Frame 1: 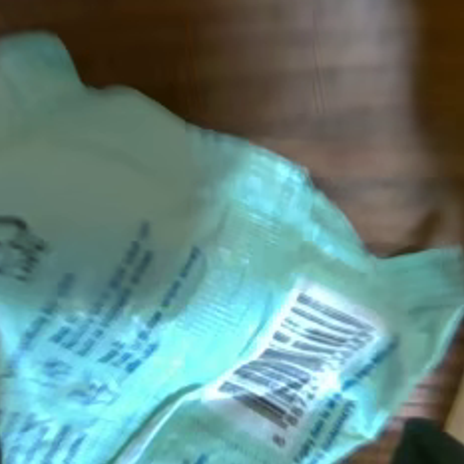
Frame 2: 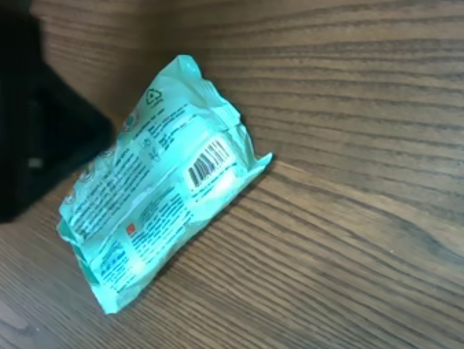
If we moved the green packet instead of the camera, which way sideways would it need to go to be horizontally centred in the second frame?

right

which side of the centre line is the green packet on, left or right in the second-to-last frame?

left

